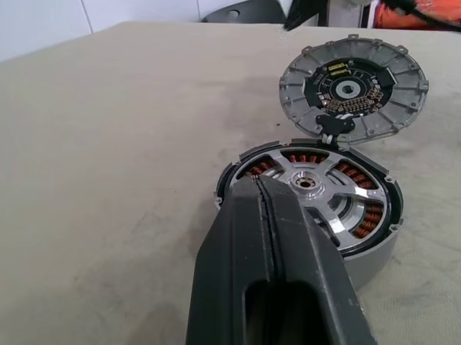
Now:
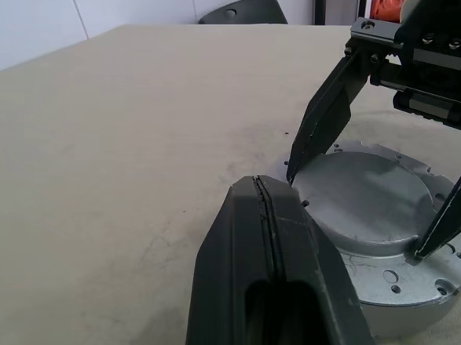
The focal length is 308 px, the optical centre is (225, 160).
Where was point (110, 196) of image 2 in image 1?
[109, 191]
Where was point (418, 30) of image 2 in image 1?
moved
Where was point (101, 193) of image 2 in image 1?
[100, 188]
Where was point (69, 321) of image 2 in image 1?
[65, 315]
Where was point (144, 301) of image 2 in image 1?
[141, 297]
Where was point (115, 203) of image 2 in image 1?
[113, 199]
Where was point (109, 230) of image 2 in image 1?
[107, 226]
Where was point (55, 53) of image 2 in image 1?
[56, 48]
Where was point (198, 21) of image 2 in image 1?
[201, 20]
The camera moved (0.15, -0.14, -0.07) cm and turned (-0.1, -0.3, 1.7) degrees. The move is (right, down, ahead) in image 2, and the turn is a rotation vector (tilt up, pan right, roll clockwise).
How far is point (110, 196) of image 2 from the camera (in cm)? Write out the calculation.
Same point in image 1: (109, 191)
Lens distortion: small
Corrected for the turn = (109, 191) rotated by (0.1, 0.3, -1.7) degrees = (112, 194)
Disparity in x = 112 - 110 = 2 px, too small to triangulate
Depth ≈ 21.0 cm
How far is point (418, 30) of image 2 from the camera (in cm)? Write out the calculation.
Same point in image 1: it moved, so can't triangulate
Depth ≈ 12.8 cm
